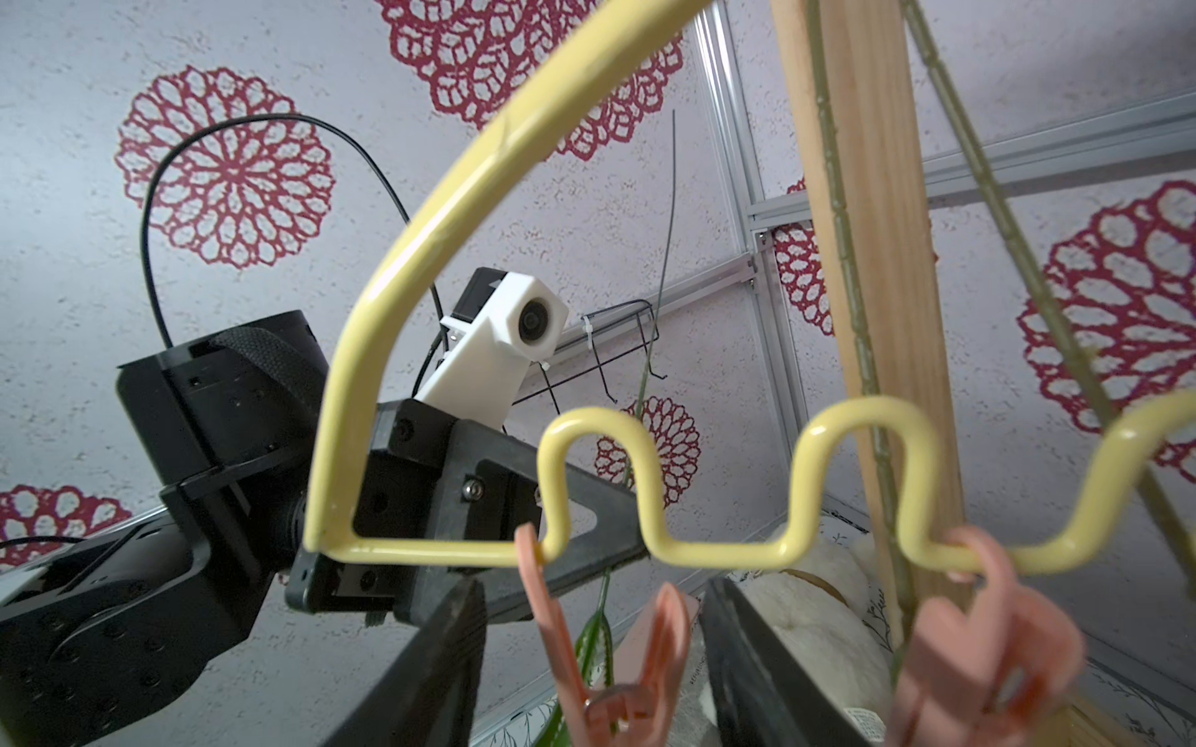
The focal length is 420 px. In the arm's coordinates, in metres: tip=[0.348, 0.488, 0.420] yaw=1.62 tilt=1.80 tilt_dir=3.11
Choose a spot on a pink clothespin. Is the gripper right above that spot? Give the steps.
Pink clothespin: at (957, 711)
Going straight down, the gripper lands at: (627, 687)
Error right in the image ≈ 0.066 m
Error up in the image ≈ -0.012 m
Image right, in the arm's axes = (cos(yaw), sin(yaw)) = (cos(1.62), sin(1.62)) = (-0.049, 0.999)
Image up, in the arm's axes = (-sin(yaw), cos(yaw)) = (-0.999, -0.049)
Move = error right × image right + error up × image up = 0.066 × (-0.049, 0.999) + (-0.012) × (-0.999, -0.049) = (0.009, 0.067) m
Target = tip + move = (0.348, 0.488) + (0.009, 0.067) = (0.357, 0.555) m
Length of the move = √(0.009² + 0.067²) = 0.068 m
Lined up (within 0.02 m)? 0.068 ≥ 0.02, so no
